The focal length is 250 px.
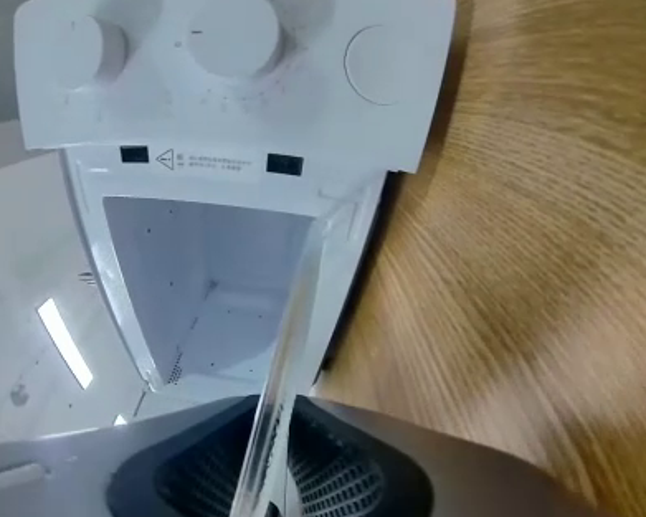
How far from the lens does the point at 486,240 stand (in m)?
0.093

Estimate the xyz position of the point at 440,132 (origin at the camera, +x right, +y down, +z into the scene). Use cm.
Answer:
(6.7, -7.0, 13.1)

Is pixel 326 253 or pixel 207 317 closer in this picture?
pixel 326 253

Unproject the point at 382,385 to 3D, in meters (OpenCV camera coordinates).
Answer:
(0.042, 0.084, 0.156)

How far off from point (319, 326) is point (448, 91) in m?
0.201

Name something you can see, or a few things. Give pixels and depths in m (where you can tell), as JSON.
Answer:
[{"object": "plate", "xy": [280, 352]}, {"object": "control panel", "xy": [235, 56], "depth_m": 0.078}]

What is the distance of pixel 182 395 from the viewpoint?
0.928 feet

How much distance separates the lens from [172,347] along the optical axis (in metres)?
0.307

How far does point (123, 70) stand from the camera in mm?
80

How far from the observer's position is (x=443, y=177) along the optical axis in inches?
4.96

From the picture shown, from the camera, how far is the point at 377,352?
0.574 feet

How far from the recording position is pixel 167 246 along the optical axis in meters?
0.301

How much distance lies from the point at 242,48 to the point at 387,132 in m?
0.073

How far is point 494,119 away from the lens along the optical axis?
90 mm

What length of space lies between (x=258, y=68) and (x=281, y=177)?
0.075 meters

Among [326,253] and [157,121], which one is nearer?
[157,121]

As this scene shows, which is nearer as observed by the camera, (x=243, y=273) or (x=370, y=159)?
(x=370, y=159)

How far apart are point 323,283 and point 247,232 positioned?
290 millimetres
